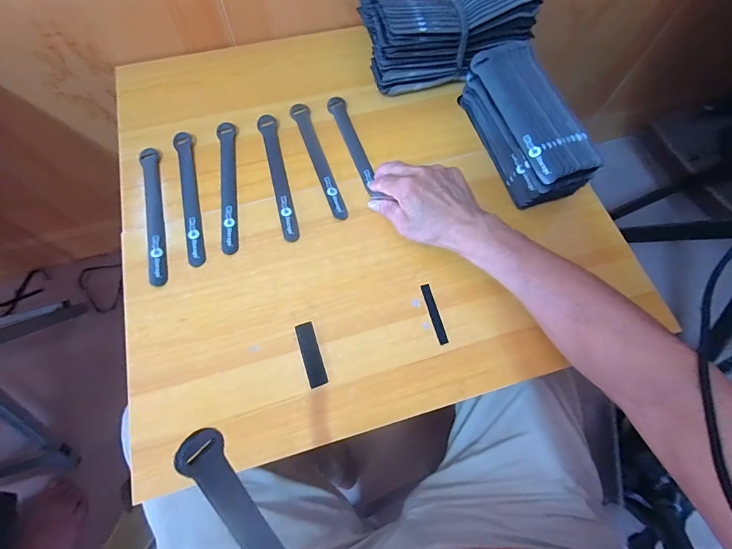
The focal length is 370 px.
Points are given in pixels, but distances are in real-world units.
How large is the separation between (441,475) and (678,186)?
1237mm

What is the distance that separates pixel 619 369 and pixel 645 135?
1.162m

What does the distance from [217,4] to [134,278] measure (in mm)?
410

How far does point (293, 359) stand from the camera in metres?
0.395

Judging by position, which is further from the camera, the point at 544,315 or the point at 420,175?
the point at 420,175

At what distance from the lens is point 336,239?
1.480 feet

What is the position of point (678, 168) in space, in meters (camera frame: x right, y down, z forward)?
(0.957, -0.326, 1.127)

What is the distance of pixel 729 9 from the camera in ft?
3.035

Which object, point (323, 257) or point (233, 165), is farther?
point (233, 165)

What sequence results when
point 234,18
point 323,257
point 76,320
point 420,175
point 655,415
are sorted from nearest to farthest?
point 655,415
point 420,175
point 323,257
point 234,18
point 76,320

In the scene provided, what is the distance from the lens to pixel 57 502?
30.12 inches

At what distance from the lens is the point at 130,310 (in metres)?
0.411

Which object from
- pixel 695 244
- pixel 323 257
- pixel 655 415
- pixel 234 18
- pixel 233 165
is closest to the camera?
pixel 655 415

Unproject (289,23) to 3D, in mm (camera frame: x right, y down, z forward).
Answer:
(-122, -396, 581)

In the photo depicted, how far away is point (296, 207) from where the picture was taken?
47.1 centimetres

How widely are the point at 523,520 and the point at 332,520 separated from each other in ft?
0.697

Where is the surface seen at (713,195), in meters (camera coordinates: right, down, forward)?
(1.005, -0.230, 1.061)

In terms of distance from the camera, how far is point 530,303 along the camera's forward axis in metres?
0.367

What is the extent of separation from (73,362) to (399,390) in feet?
4.094

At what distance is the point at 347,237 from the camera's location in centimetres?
45.0

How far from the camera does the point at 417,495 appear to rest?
457mm

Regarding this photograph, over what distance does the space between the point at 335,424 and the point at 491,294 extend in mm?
221

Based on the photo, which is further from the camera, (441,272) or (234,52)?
(234,52)
